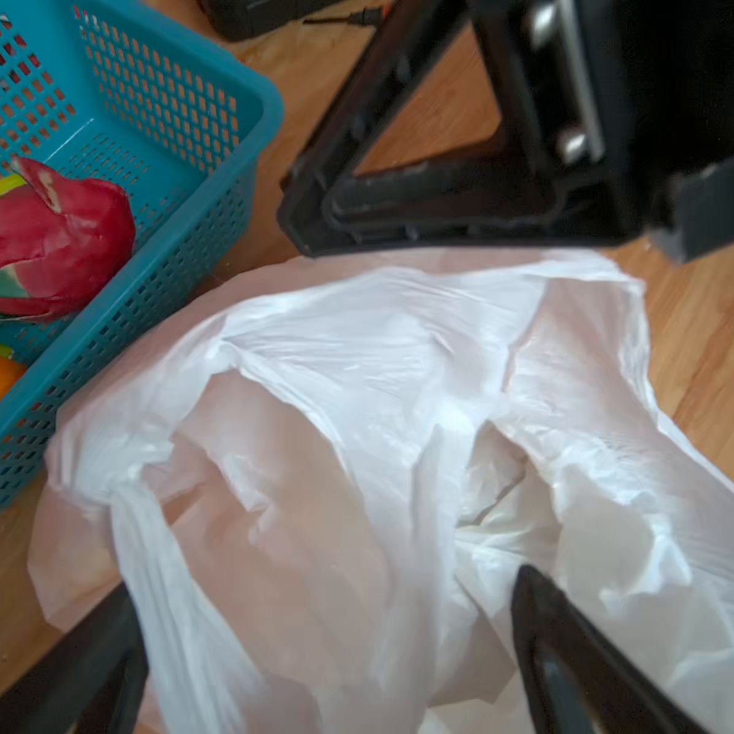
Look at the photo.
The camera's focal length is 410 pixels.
1. is the teal basket at (88, 87) on the right or left of the robot hand in this shot?
Left
2. is the red-pink dragon fruit at (27, 253) on the left or right of the robot's hand in this shot?
Left
3. The teal basket at (88, 87) is the goal: which vertical direction on screen gets the red-pink dragon fruit at (27, 253) there?
Up
